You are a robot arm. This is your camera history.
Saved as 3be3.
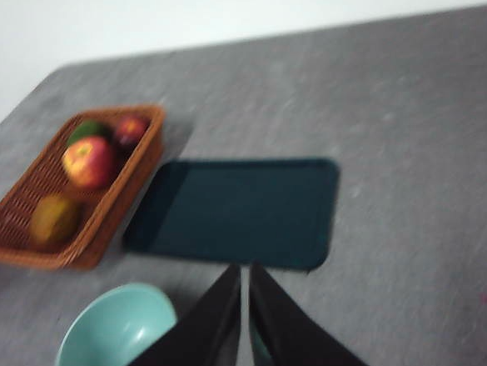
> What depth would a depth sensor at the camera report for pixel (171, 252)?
It's roughly 45.8 cm from the lens.
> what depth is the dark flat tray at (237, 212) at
47.1 cm, roughly.
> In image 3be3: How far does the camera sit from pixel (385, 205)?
The depth is 41.9 cm.
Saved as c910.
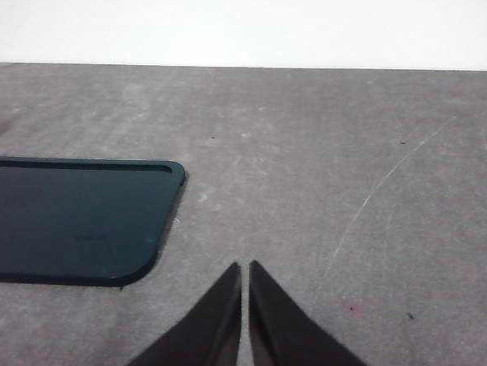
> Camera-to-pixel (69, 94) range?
58.3 cm from the camera.
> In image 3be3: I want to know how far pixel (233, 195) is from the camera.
Around 49.3 cm.
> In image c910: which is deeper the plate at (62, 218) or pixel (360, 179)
It would be pixel (360, 179).
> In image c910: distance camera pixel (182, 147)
It's roughly 43.9 cm from the lens.
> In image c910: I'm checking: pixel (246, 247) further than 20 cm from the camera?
yes
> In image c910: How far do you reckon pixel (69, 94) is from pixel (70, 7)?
Roughly 19.0 cm.
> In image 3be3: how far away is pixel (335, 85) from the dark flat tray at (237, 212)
26.9 cm
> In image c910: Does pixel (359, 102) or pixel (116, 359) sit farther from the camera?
Pixel (359, 102), it's more distant.
